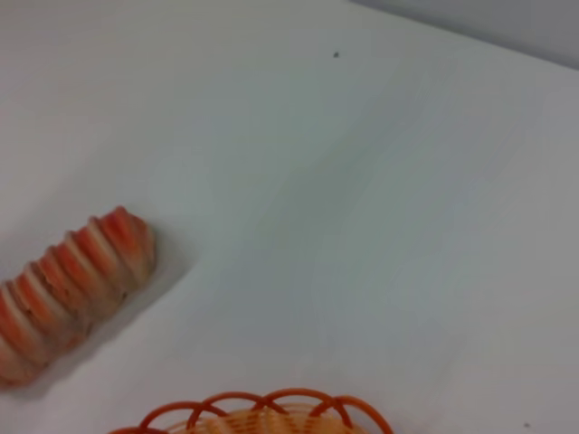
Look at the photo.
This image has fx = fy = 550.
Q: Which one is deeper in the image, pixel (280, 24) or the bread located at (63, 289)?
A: pixel (280, 24)
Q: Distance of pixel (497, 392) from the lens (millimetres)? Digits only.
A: 277
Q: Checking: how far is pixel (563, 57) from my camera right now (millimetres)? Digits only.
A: 388
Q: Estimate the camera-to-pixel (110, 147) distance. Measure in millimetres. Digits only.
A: 458
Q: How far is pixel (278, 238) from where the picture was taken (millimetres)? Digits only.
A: 363
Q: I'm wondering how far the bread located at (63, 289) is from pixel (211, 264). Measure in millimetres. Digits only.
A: 91
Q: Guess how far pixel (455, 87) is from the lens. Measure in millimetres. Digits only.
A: 394
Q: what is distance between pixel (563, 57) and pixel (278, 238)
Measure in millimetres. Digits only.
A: 237
